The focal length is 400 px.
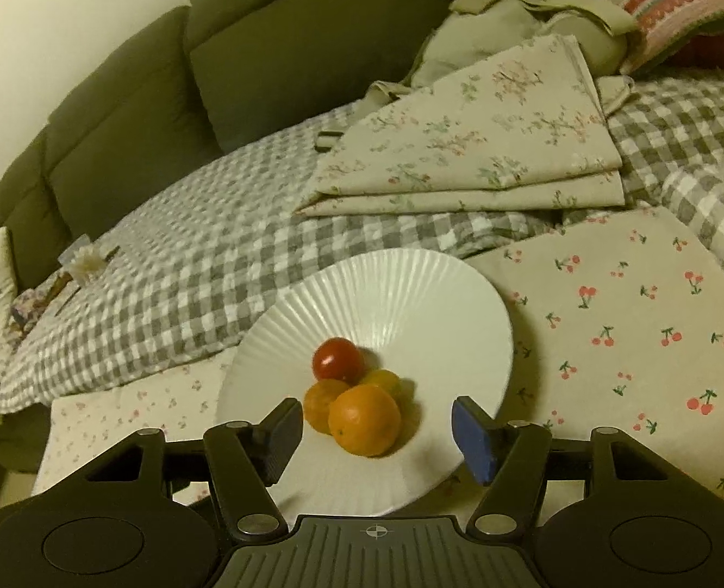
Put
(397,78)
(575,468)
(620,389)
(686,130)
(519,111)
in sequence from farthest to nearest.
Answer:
(397,78)
(519,111)
(686,130)
(620,389)
(575,468)

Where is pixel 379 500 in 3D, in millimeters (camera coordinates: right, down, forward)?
(8, 103, 184)

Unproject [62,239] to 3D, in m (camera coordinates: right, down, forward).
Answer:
(-0.886, -0.167, 0.951)

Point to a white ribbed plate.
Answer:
[432, 292]

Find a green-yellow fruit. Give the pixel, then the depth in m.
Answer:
(384, 380), 0.246 m

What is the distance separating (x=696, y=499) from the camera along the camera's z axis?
1.86 inches

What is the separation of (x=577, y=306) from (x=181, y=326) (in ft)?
1.19

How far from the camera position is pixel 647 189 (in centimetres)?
26.0

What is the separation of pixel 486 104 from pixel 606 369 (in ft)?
1.00

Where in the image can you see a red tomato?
(338, 360)

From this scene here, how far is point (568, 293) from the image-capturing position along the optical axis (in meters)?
0.25

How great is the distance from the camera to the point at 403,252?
304 millimetres

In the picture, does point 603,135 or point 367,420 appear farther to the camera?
point 603,135

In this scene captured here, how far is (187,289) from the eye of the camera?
401mm

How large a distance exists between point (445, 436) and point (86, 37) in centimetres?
136.2

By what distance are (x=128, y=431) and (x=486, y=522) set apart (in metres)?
0.44

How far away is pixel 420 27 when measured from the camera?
1.955ft

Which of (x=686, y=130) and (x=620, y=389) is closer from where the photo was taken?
(x=620, y=389)

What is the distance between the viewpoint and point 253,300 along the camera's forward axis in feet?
1.21

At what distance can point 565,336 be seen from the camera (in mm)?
231
